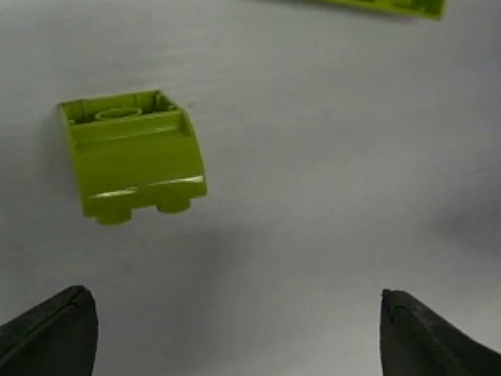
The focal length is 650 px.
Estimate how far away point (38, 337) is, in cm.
11.2
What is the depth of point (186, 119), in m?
0.169
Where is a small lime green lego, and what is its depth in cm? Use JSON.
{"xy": [133, 142], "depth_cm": 16.3}
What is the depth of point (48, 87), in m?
0.188
